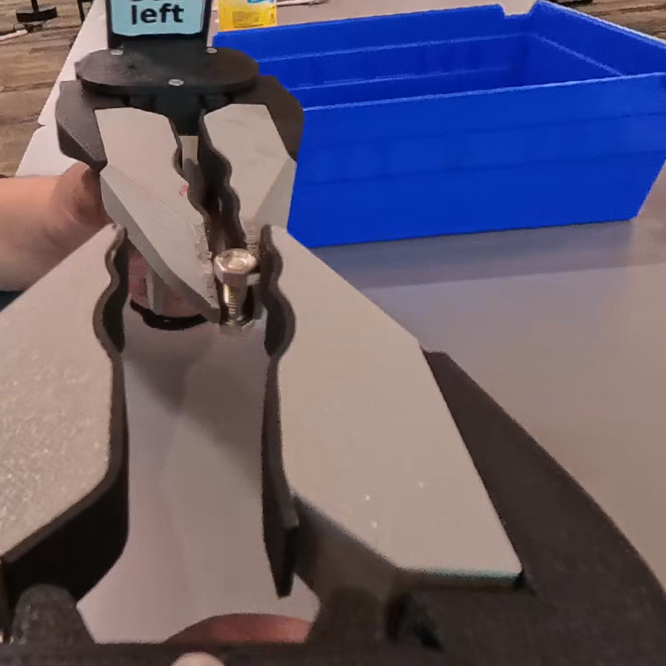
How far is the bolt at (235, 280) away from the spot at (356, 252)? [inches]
10.7in
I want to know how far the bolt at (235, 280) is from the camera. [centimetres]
14.0cm
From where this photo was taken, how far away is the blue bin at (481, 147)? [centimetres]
37.7cm
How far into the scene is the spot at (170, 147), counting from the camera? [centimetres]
17.9cm
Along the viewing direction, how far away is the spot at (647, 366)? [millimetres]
337mm
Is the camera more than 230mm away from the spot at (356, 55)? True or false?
true
